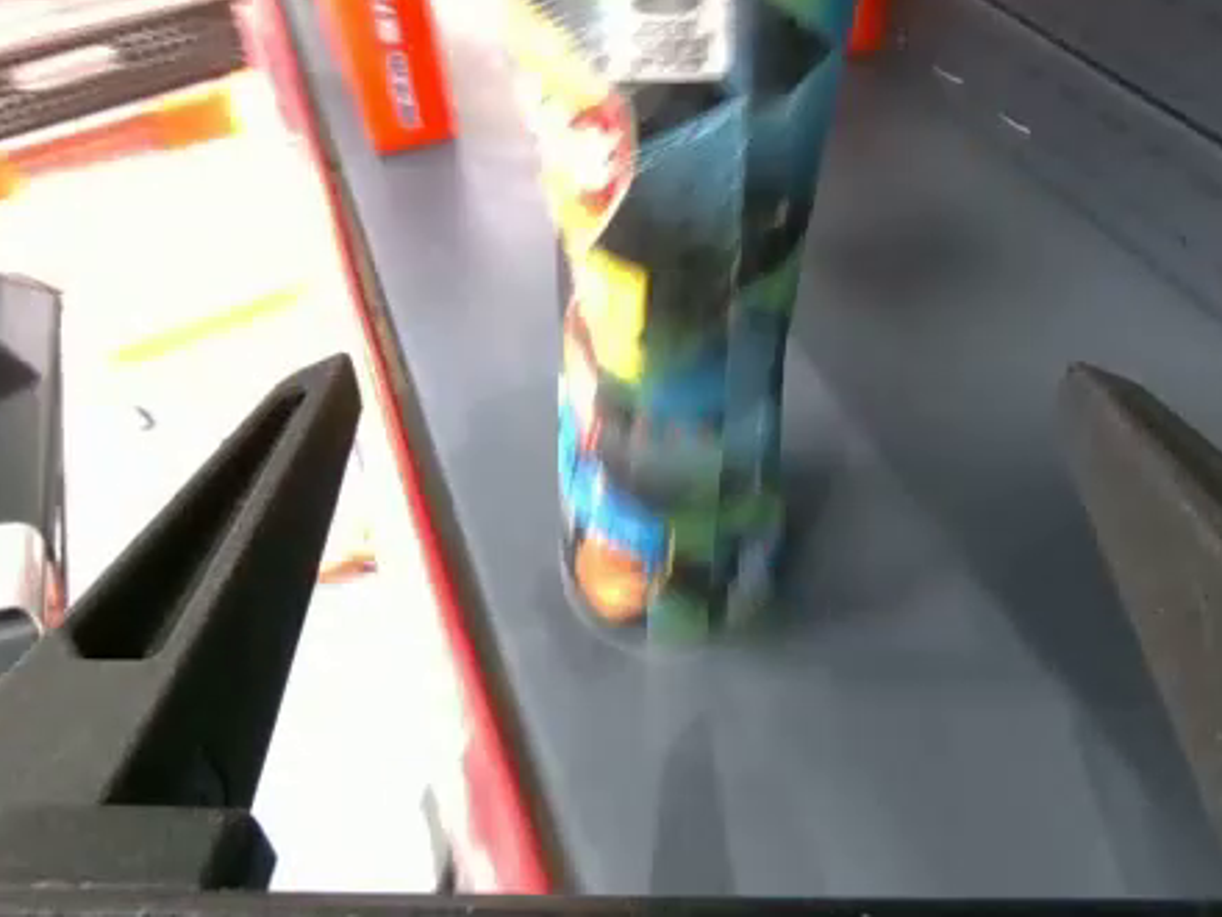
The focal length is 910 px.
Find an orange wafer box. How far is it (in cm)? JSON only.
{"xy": [370, 54], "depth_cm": 40.0}
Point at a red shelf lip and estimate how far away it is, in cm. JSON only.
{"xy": [515, 846], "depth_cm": 21.0}
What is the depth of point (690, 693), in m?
0.26
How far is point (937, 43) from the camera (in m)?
0.46
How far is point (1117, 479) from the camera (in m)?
0.11
